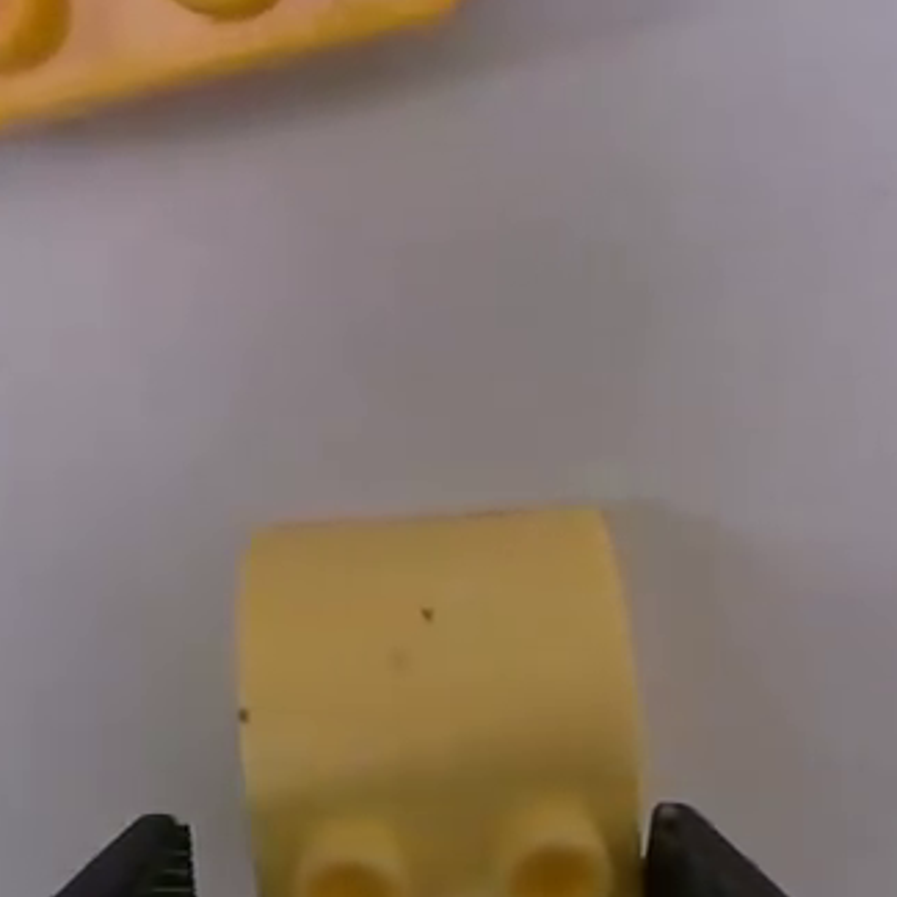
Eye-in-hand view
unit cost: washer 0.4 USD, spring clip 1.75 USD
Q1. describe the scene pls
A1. A yellow block with a smooth curved top and hollow studs sits at the bottom of the view, between two dark gripper tips. Part of an orange-yellow piece with round features shows in the top left corner. Both are on a plain greyish surface, and the picture is a bit blurry.

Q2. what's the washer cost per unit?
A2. The washer costs 0.4 USD per unit.

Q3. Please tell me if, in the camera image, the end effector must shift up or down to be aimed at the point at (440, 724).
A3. up

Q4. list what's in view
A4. A yellow studded block, part of an orange-yellow piece, two dark gripper tips and a plain grey surface.

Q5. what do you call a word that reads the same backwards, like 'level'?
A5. It's called a palindrome.

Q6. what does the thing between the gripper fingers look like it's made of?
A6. It looks like moulded plastic.

